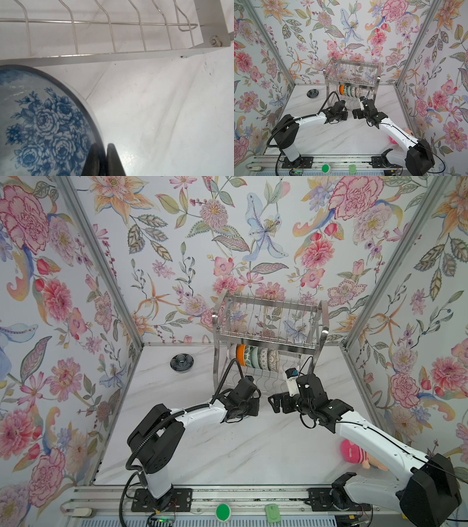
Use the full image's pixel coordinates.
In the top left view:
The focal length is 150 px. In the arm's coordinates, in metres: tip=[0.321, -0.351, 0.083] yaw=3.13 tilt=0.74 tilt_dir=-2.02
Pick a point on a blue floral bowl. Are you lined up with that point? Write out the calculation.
Blue floral bowl: pixel (14, 134)
Going straight down, the gripper lands at: (78, 132)
Error right in the picture ~ -0.056 m
Error up in the picture ~ 0.008 m
Picture right, in the arm's axes = (cos(yaw), sin(yaw)) = (cos(3.13), sin(3.13)) = (-1.000, 0.012)
Picture up, in the arm's axes = (-sin(yaw), cos(yaw)) = (-0.012, -1.000)
Move = error right * picture right + error up * picture up = -0.056 * (-1.000, 0.012) + 0.008 * (-0.012, -1.000) = (0.056, -0.009) m
Goal = tip + move = (0.321, -0.351) + (0.056, -0.009) = (0.377, -0.360) m
Length of the move = sqrt(0.056**2 + (-0.009)**2) = 0.057 m
Lined up (within 0.02 m)? 0.057 >= 0.02, so no
